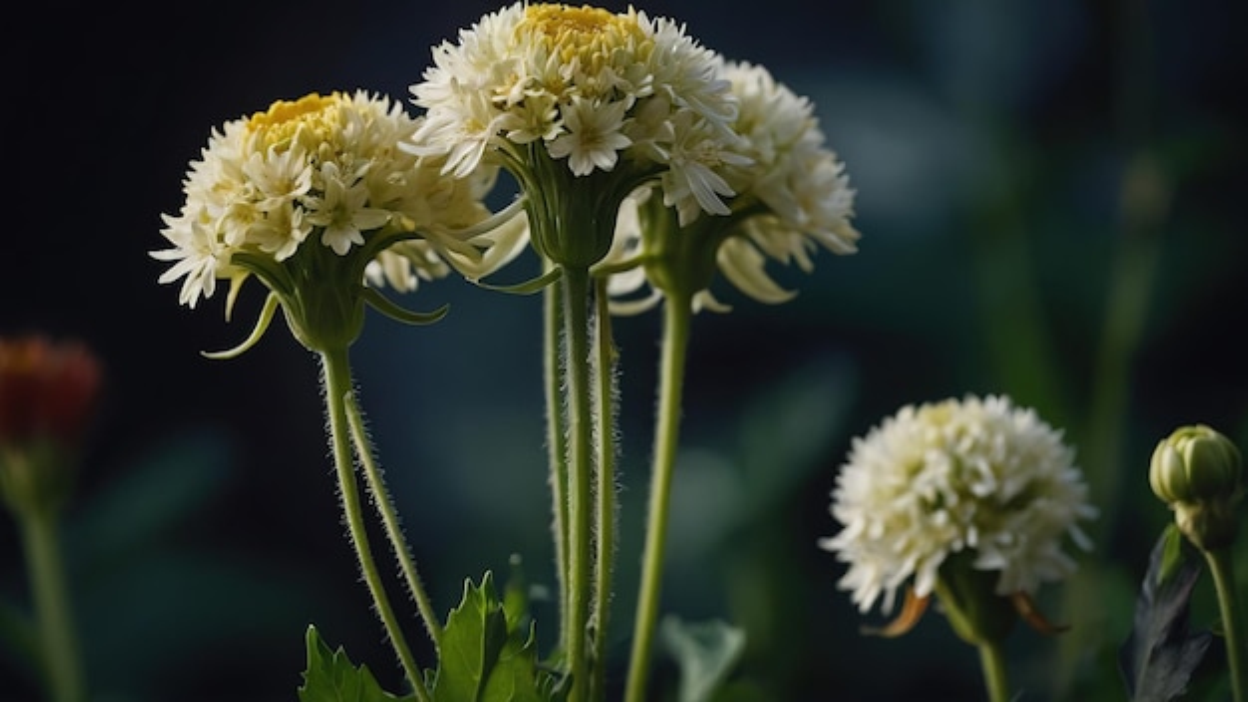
Input: Depth reading at the hairy stem at <391, 521>?
Options: 1085 mm | 399 mm | 1791 mm | 658 mm
Output: 399 mm
Input: What's the z-distance of the green stem at <559, 445> from the camera?
Options: 99 mm | 204 mm | 420 mm
Output: 420 mm
Input: Camera-to-flower head at <315, 204> range?
Options: 199 mm | 388 mm | 1473 mm | 756 mm
Output: 388 mm
Input: how far between the green flower bud at <1199, 483> and the hairy stem at <391, 521>
Options: 122 mm | 71 mm
Output: 122 mm
Input: Can you tell me whether the point at <435, 108> or the point at <979, 423> is closer to the camera?
Options: the point at <979, 423> | the point at <435, 108>
Output: the point at <435, 108>
Input: For this image, determine the depth of the green flower bud at <1199, 483>.
Options: 611 mm | 939 mm | 398 mm
Output: 398 mm
Input: Estimate, in the real 3D scene, the distance from the flower head at <315, 204> to the green stem at <559, 445>.
Options: 60 mm | 115 mm
Output: 60 mm
